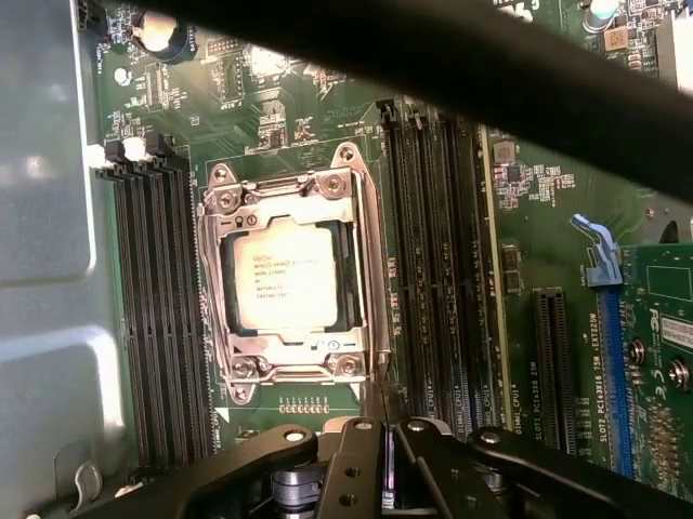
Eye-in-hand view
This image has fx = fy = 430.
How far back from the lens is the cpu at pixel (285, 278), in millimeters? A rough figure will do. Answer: 166 mm from the camera.
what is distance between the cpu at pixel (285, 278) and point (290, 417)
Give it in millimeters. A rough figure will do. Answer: Straight line: 58 mm.
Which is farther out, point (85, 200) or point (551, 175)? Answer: Point (85, 200) lies farther out.
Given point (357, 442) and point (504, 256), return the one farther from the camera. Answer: Point (504, 256) is more distant.
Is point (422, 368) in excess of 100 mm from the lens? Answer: Yep
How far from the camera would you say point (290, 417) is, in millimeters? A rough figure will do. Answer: Roughly 175 mm.
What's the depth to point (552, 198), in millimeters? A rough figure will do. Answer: 148 mm.
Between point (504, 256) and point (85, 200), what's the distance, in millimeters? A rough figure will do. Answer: Roughly 179 mm in a straight line.
